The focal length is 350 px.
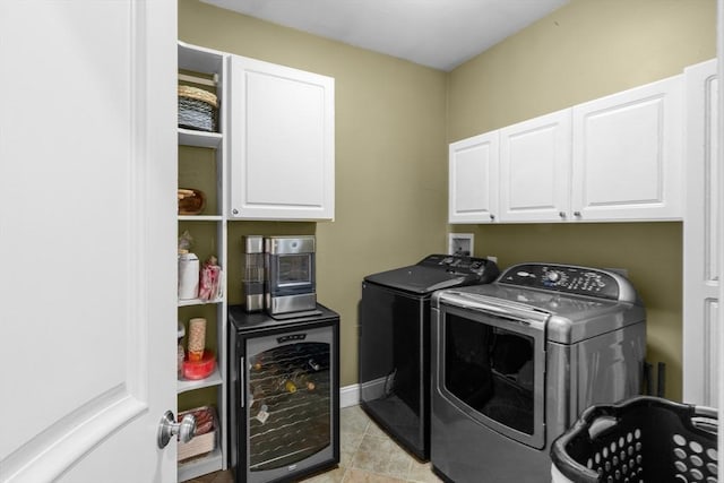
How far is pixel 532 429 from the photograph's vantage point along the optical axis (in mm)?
1429

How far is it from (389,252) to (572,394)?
168 cm

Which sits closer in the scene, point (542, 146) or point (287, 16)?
point (542, 146)

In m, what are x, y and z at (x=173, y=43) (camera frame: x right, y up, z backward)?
(-0.40, 0.42, -0.74)

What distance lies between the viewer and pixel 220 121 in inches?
77.2

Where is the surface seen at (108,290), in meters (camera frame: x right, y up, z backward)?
(-0.42, -0.08, -0.57)

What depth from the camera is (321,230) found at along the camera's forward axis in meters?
2.54

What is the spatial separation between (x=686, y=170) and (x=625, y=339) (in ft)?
2.47

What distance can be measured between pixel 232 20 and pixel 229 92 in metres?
0.72

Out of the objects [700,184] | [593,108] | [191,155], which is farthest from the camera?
[191,155]

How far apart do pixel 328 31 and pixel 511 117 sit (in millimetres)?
1458

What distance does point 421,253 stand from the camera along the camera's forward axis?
2967 mm

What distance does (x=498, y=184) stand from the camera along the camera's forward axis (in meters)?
2.20

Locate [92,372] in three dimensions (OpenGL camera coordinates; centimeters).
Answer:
(-42, -20, -53)

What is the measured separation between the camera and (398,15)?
228 cm

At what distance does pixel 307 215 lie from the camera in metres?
2.09

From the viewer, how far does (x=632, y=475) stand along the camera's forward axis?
3.91 ft

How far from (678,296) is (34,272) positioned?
2328 mm

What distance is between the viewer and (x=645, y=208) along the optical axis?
1.52 metres

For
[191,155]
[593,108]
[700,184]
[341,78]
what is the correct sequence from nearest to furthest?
[700,184], [593,108], [191,155], [341,78]

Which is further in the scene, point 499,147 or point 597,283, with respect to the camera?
point 499,147

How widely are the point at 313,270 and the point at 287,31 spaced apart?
1.70 m

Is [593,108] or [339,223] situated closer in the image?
[593,108]
